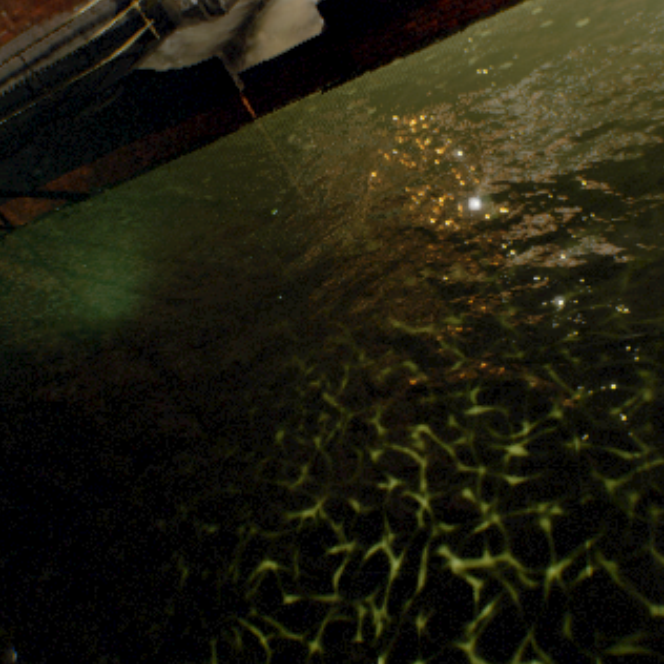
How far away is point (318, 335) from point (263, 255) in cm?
179

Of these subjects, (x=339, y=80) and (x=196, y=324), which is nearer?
(x=339, y=80)

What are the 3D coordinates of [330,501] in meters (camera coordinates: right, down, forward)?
(-0.03, 2.36, 9.73)

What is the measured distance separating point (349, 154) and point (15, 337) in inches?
366

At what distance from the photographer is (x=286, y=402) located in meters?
11.3

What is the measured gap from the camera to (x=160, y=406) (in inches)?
514

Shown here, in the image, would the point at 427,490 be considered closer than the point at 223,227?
Yes

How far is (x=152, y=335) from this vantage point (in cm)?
1395

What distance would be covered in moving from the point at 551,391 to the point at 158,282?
7733 mm

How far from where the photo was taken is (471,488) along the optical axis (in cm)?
873

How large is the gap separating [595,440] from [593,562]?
152 cm

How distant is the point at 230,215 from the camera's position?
38.1 ft

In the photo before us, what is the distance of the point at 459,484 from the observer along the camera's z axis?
888cm

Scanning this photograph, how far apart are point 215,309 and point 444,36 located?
6736mm

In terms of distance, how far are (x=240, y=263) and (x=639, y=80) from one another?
23.3 feet

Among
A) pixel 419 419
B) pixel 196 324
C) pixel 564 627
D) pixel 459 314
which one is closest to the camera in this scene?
pixel 564 627

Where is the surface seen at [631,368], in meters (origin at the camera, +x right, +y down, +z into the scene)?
(3.76, 0.43, 8.60)

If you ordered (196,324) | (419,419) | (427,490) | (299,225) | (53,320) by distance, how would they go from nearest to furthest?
(427,490), (419,419), (299,225), (196,324), (53,320)

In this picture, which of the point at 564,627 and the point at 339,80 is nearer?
the point at 564,627

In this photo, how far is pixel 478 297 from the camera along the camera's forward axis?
34.1 feet

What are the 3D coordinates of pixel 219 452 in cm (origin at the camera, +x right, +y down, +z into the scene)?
(-192, 200, 1151)

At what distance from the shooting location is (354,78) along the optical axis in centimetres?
930

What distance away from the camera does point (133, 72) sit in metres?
9.90
